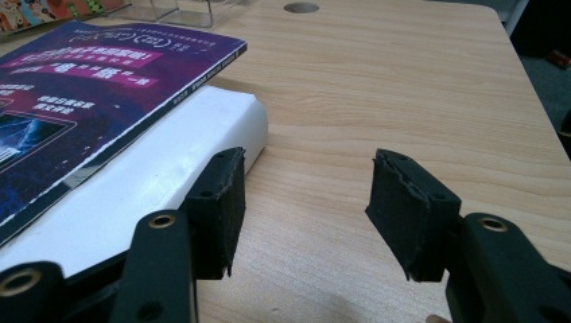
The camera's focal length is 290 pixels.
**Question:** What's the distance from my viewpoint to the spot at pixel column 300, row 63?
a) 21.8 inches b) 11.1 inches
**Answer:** b

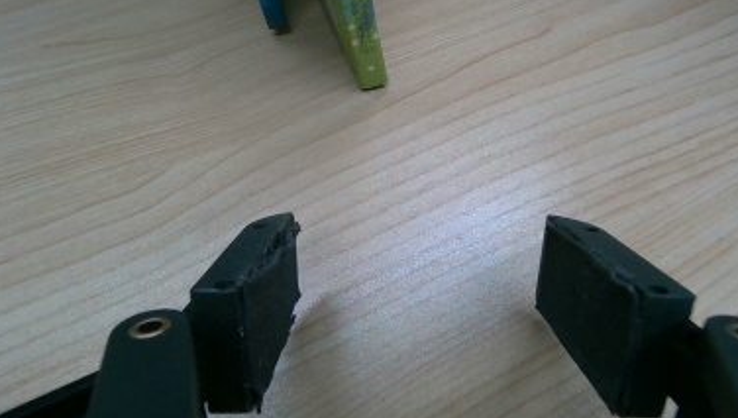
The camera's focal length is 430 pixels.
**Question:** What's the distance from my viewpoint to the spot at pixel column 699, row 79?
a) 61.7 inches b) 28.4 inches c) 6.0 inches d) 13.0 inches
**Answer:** c

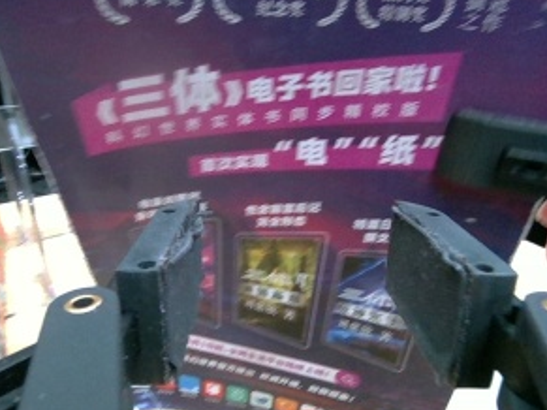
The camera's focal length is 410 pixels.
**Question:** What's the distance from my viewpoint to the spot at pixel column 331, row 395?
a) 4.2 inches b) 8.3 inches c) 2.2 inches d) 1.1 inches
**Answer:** b

